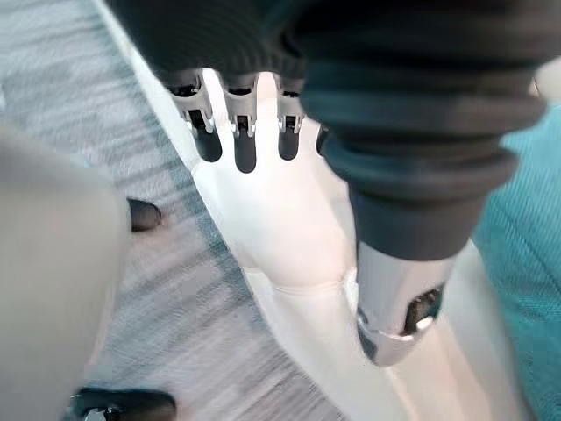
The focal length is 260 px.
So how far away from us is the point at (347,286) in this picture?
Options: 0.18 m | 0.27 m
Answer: 0.27 m
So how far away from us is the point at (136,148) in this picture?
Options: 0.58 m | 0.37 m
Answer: 0.58 m
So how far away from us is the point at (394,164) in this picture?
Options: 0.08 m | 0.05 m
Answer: 0.05 m
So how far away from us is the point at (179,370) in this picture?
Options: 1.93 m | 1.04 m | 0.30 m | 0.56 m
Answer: 0.56 m
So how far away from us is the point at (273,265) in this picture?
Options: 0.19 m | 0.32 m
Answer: 0.32 m
